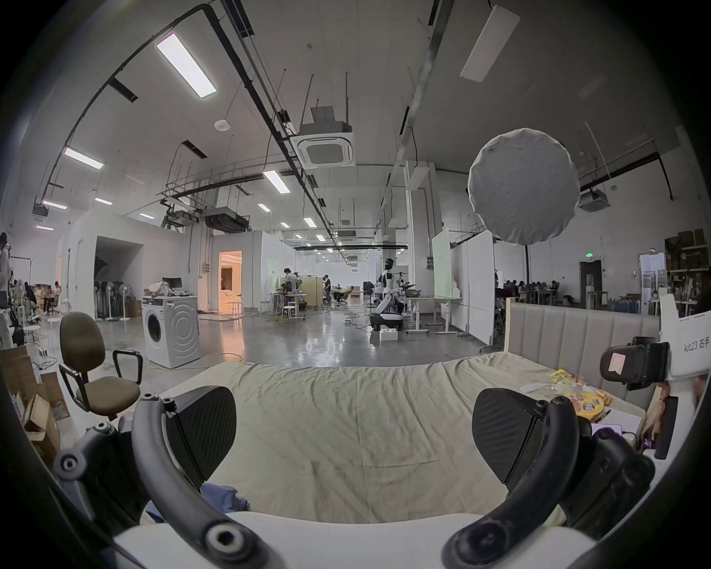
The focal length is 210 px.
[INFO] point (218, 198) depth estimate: 643.2 cm
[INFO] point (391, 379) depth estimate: 101.6 cm
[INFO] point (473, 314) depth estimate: 328.3 cm
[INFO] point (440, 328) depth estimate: 440.9 cm
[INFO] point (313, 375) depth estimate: 107.3 cm
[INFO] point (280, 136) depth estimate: 294.5 cm
